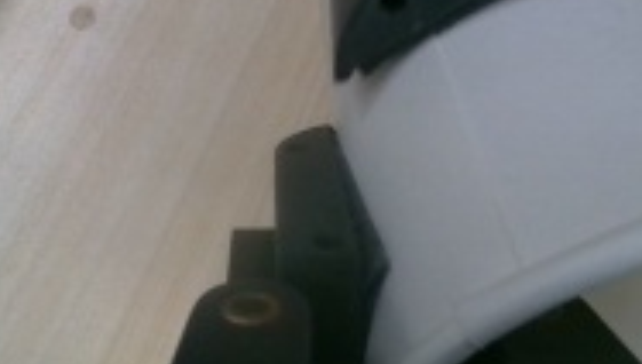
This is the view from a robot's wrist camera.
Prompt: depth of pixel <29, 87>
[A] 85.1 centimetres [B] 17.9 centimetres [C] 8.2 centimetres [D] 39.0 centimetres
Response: B

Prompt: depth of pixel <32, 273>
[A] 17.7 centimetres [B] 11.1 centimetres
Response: A

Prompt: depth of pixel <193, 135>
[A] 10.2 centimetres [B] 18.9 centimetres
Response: B

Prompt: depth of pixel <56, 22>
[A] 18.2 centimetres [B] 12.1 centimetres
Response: A

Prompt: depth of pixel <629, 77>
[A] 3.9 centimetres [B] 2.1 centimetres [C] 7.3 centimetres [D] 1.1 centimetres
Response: C

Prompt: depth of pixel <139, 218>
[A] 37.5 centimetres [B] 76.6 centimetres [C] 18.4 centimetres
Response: C

